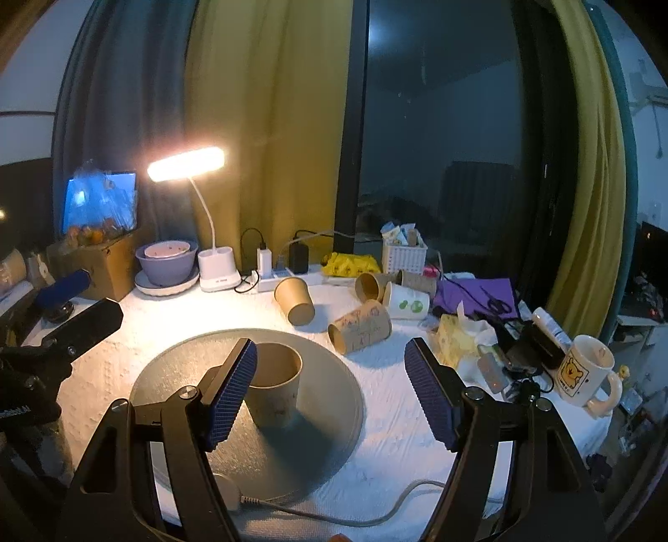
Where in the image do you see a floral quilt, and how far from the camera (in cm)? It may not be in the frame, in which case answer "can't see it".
can't see it
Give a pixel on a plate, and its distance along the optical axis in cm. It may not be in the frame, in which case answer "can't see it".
330,387, 32.5 centimeters
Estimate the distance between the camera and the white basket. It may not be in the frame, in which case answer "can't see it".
58.0 centimeters
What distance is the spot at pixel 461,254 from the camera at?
94.2 centimeters
